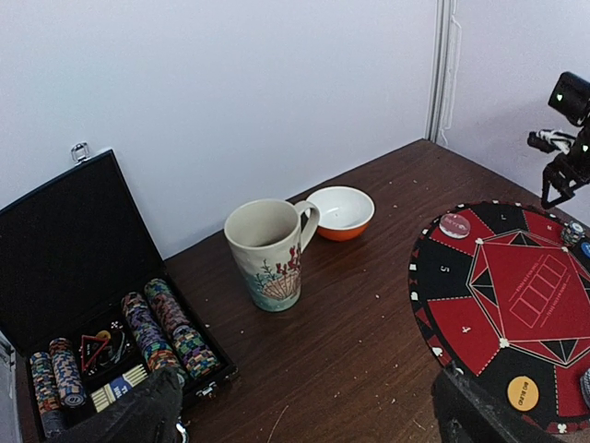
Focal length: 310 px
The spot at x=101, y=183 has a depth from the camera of 37 centimetres.
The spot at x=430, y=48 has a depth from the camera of 68 centimetres.
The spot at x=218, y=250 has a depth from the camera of 53 centimetres.
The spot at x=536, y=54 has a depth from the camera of 49 centimetres.
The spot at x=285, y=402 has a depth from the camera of 33 centimetres.
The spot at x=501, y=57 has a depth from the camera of 57 centimetres.
